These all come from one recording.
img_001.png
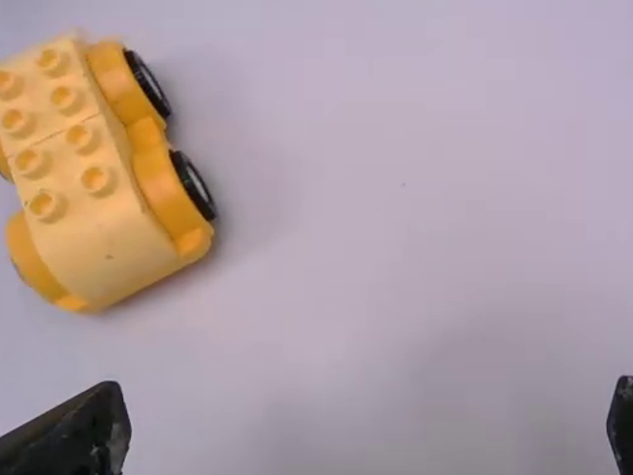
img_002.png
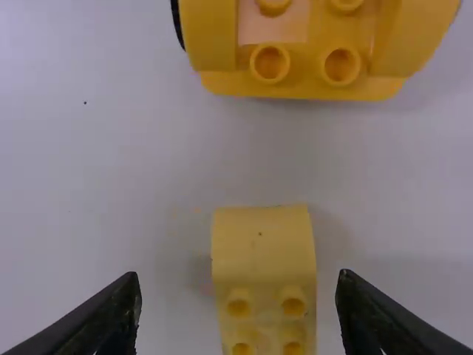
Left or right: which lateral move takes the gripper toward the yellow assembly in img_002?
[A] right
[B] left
A
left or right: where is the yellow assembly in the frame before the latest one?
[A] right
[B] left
B
